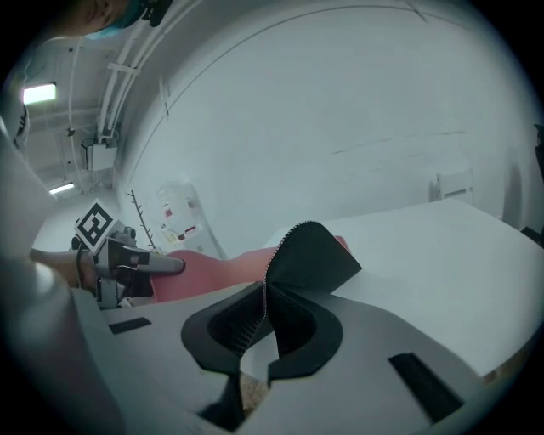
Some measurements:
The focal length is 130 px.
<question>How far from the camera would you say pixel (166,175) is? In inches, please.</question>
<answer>42.5 in</answer>
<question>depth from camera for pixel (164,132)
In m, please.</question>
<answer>0.915 m</answer>
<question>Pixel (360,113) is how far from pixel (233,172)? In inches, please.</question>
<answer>32.3 in</answer>
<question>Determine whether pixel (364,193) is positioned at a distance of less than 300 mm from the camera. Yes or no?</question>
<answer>No</answer>
